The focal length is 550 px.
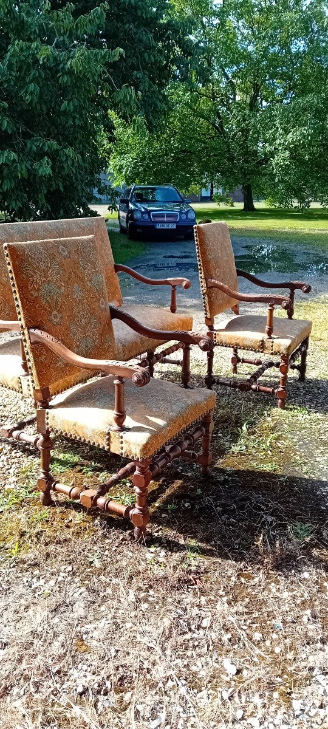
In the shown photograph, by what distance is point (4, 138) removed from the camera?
9234 mm

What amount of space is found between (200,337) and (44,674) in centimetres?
159

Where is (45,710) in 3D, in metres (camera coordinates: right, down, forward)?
(-0.38, 1.10, 1.77)

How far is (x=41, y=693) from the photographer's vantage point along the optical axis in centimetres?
182

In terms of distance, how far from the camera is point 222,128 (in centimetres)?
2381

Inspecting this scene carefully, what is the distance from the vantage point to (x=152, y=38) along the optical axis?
10.1 metres

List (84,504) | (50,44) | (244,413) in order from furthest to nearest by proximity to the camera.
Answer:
(50,44) → (244,413) → (84,504)

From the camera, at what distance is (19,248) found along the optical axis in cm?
246

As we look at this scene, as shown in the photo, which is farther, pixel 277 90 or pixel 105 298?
pixel 277 90

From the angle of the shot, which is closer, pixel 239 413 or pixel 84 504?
pixel 84 504

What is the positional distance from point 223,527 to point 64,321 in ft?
4.15

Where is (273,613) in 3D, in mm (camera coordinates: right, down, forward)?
(432, 984, 2193)

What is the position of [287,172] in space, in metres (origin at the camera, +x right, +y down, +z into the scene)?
(4.69, -7.32, 21.11)

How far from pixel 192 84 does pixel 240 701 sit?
1131 cm

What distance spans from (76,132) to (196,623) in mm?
9069

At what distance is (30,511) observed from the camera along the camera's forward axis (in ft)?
9.25

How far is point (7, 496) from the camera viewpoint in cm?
296

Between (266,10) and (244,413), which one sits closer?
(244,413)

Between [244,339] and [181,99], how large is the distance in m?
20.9

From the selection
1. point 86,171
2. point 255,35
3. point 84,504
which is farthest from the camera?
point 255,35

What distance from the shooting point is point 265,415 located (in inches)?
158

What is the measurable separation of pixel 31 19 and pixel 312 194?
17149mm

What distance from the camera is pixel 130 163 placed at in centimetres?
2278
